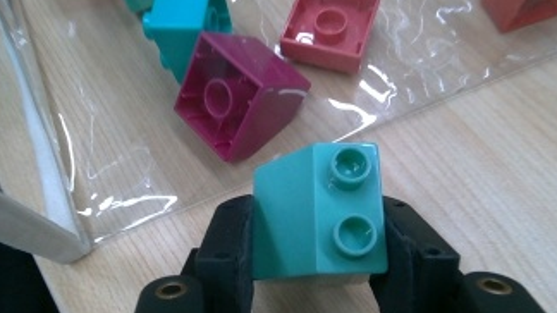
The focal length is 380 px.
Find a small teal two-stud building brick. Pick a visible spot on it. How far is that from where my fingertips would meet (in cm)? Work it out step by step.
Where the fingertips would meet: pixel (309, 219), depth ≈ 11.2 cm
Small teal two-stud building brick: pixel (318, 210), depth ≈ 8.0 cm
Forward = object depth - fingertip depth = 8.0 - 11.2 = -3.2 cm
Right of the fingertips ≈ 0.0 cm
Down from the fingertips ≈ -0.4 cm
Distance = √(forward² + right² + down²) = √((-3.2)² + 0.0² + (-0.4)²) = 3.2 cm
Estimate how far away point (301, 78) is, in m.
0.135
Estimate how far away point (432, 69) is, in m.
0.148
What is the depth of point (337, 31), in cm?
14.0
